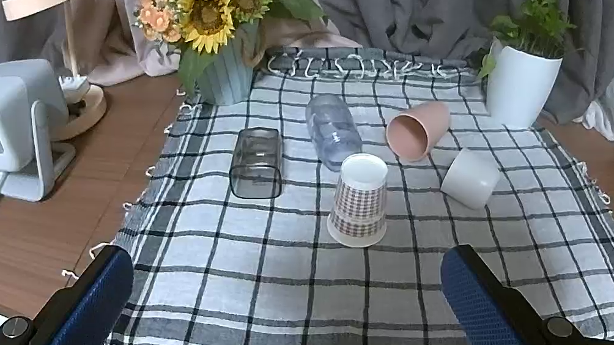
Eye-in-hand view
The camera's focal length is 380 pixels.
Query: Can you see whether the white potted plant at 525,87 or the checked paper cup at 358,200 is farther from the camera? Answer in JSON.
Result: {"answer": "white potted plant"}
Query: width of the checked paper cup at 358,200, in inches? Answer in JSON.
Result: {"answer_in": 2.3}
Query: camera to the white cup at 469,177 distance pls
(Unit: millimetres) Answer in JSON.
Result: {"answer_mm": 435}
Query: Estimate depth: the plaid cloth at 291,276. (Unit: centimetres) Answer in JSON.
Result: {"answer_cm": 39.0}
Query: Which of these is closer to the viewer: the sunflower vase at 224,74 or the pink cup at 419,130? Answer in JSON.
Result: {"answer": "pink cup"}
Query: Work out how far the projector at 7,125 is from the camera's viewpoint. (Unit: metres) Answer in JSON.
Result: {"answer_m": 0.397}
